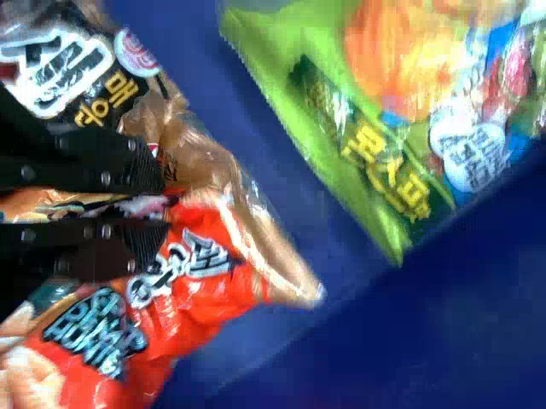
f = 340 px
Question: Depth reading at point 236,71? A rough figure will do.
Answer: ~21 cm

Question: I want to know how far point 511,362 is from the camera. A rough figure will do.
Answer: ~13 cm

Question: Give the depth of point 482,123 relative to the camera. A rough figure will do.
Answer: ~17 cm

